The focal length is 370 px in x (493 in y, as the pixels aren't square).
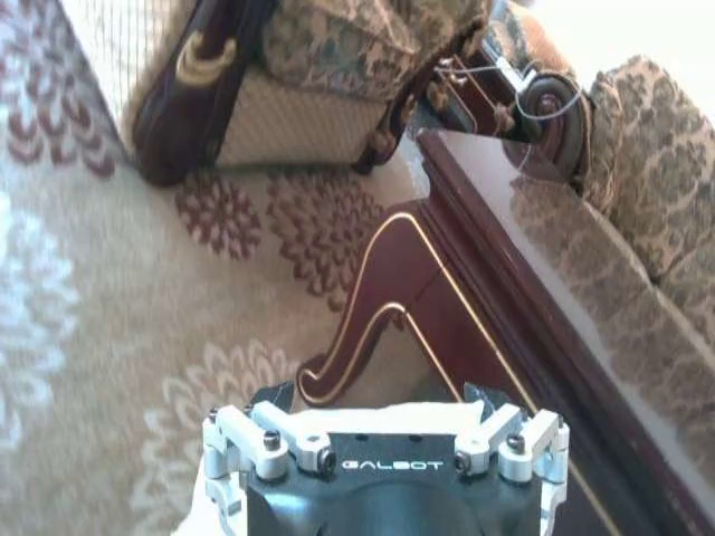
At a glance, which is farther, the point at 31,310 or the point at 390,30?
the point at 390,30

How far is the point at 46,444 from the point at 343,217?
2.898ft

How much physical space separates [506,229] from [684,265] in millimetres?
1851

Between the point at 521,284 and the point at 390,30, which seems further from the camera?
the point at 390,30

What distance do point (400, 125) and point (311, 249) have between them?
0.559m

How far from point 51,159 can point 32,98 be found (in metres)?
0.136

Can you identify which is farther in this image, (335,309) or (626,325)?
(335,309)

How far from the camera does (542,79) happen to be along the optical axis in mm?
1495

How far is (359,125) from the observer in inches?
47.45

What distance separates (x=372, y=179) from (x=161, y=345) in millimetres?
1000

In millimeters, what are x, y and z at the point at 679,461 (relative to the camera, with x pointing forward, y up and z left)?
(421, -166, -369)

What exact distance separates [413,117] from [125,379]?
1886mm

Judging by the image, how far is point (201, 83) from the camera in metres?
0.718

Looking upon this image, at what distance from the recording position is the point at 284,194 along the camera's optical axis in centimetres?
110.3

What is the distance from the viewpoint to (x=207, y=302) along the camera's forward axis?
770 mm

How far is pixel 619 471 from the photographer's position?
0.436m

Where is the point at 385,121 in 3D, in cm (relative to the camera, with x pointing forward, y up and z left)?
(128.6, 40.2, -8.1)

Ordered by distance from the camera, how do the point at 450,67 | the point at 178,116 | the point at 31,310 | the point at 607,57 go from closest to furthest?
the point at 31,310 < the point at 178,116 < the point at 450,67 < the point at 607,57

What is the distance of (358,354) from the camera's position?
689 mm

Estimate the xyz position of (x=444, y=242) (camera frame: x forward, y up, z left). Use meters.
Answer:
(0.556, 0.034, -0.124)

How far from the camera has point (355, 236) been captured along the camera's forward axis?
4.012ft

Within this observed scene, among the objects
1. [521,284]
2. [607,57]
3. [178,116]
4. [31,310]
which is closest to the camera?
[521,284]

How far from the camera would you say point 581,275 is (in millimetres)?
620
